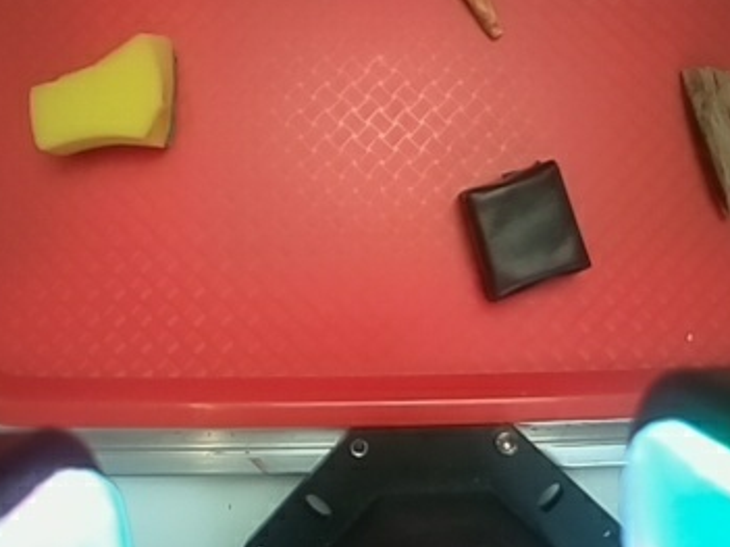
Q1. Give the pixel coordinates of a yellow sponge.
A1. (109, 98)

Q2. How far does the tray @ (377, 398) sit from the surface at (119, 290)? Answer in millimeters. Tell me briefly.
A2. Straight line: 118 mm.

